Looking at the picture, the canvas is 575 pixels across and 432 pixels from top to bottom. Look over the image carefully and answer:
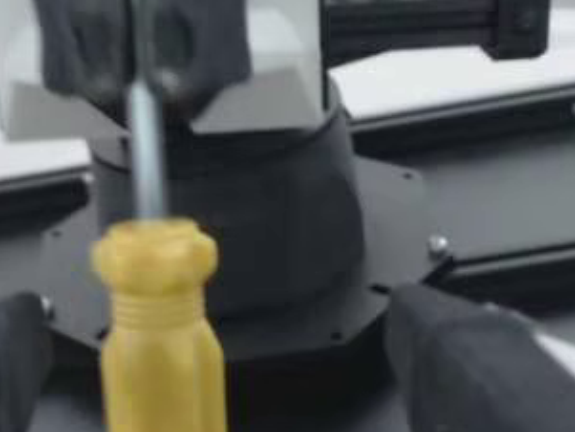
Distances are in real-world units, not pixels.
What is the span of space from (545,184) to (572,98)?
0.286 ft

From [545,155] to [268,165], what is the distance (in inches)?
9.67

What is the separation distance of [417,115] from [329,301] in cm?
22.7

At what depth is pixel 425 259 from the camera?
0.585 metres

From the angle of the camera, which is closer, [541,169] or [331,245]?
[331,245]

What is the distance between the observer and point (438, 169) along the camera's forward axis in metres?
0.726

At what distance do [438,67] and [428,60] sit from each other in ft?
0.048

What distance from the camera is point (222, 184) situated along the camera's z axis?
0.533 meters

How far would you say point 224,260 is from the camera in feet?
1.795

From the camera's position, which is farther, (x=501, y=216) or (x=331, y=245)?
(x=501, y=216)

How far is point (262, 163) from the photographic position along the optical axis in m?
0.536

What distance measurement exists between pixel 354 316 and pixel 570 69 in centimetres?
32.9

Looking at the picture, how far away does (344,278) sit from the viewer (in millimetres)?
573

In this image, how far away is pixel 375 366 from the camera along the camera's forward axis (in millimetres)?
551

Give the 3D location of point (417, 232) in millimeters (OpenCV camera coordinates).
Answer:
(64, 8, 607)

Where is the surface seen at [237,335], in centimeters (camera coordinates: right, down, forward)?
(-2.2, 5.4, 54.8)

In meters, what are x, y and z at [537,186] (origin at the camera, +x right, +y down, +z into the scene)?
(0.138, -0.016, 0.692)

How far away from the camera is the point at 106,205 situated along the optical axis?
1.813ft

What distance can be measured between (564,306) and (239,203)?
16.4 centimetres

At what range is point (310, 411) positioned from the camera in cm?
52.8
